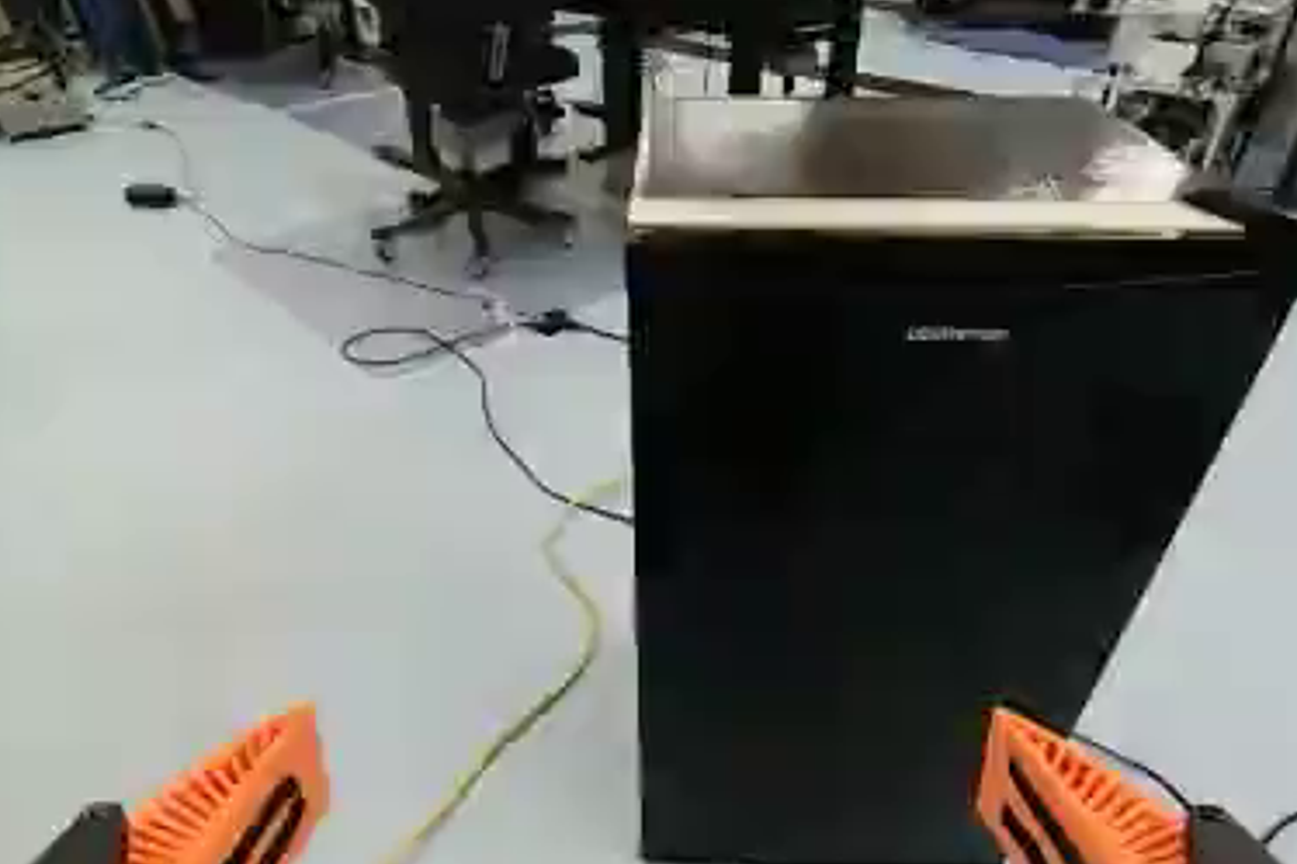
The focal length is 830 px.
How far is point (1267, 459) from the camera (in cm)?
173.8
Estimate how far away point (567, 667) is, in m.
1.288
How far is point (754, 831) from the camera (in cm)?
98.3
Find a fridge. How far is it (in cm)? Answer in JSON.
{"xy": [938, 543], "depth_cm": 69.0}
